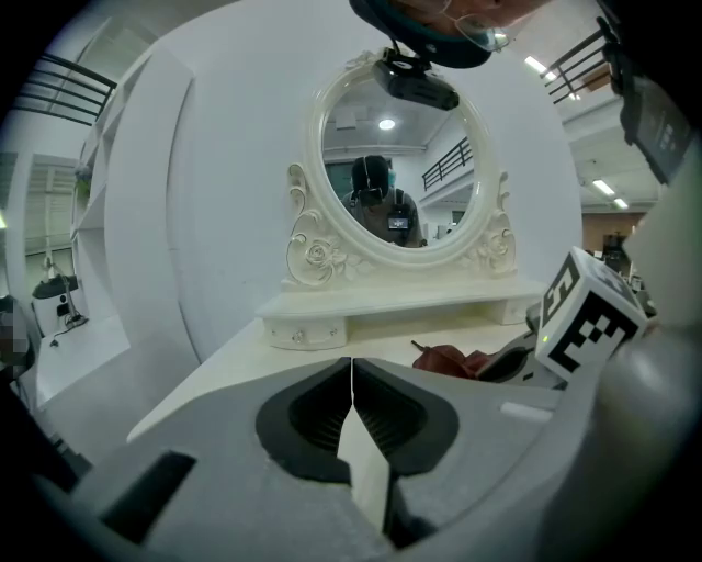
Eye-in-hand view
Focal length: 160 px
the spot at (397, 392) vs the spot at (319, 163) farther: The spot at (319, 163).
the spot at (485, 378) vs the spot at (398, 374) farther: The spot at (485, 378).
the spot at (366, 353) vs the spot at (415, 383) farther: The spot at (366, 353).
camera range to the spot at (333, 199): 13.3 inches.
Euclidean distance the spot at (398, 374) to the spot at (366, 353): 9.5 inches.
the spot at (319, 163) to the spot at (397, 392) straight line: 16.4 inches.
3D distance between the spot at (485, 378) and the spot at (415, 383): 6.6 inches.
